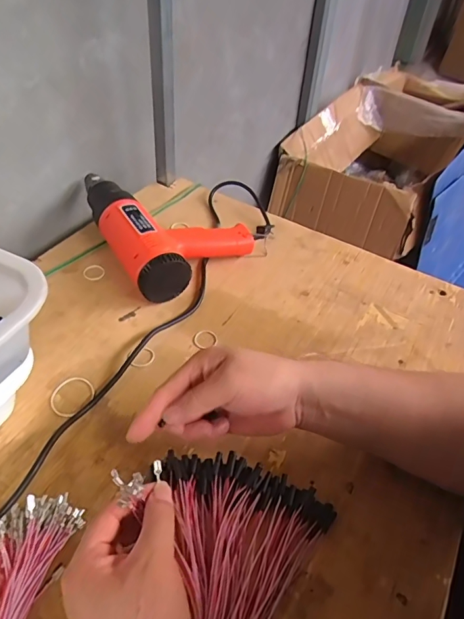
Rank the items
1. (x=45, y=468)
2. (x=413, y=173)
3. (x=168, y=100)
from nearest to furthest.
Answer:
(x=45, y=468) → (x=168, y=100) → (x=413, y=173)

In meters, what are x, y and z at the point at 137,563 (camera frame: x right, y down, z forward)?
(-0.062, 0.166, 0.287)

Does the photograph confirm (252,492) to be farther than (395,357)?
No

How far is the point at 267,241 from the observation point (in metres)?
0.689

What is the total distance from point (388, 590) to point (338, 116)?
168.3 cm

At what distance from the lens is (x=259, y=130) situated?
1.291 meters

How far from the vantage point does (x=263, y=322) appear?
56.5 cm

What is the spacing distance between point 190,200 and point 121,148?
16.8 cm

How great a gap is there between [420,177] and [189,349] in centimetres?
151.5

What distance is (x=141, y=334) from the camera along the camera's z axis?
539mm

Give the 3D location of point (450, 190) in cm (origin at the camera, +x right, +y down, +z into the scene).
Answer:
(67.2, -36.7, 135.0)

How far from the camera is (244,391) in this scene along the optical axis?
14.23 inches

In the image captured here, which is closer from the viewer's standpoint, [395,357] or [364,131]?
[395,357]

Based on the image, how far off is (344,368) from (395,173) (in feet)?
5.595

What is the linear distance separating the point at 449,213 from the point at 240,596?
1.396m

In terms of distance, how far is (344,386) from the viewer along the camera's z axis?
1.244 ft

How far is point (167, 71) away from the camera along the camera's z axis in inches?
26.87

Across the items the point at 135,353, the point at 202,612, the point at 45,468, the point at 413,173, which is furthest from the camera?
the point at 413,173

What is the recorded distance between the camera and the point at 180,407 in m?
0.372

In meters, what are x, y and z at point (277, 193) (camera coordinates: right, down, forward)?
(0.158, -0.402, 1.521)

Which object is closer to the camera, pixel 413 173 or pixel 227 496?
pixel 227 496

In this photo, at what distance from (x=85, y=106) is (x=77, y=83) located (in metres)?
0.035

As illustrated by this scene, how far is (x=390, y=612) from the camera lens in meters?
0.358
